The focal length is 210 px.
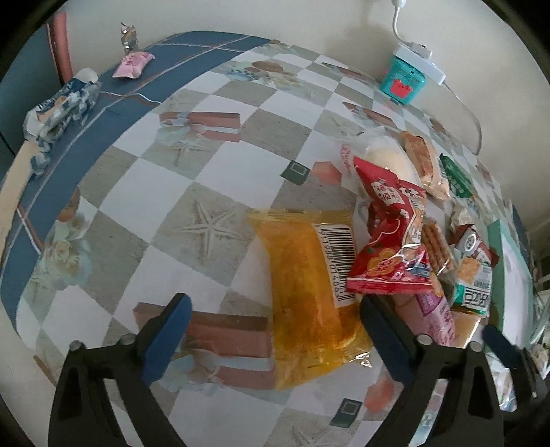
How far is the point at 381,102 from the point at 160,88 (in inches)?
14.36

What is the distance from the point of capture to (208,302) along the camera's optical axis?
0.128 meters

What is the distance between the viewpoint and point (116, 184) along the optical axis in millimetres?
146

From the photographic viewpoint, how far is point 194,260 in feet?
0.449

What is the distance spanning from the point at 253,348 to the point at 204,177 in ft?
0.440

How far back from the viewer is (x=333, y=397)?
4.51 inches

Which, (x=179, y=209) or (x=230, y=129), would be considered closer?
(x=179, y=209)

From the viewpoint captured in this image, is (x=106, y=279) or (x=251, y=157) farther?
(x=251, y=157)

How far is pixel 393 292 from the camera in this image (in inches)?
4.24

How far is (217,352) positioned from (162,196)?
123 millimetres

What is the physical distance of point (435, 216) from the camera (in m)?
0.202

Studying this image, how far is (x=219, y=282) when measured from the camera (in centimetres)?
13.5

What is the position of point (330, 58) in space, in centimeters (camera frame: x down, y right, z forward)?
(-40.8, 13.0, 34.3)

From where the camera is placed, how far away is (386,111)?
0.915 ft

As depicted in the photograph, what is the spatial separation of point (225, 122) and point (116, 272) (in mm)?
173

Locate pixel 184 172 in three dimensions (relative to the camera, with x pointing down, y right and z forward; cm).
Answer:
(-5.4, -7.6, 16.2)

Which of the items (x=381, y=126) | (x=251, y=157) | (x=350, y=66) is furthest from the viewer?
(x=350, y=66)
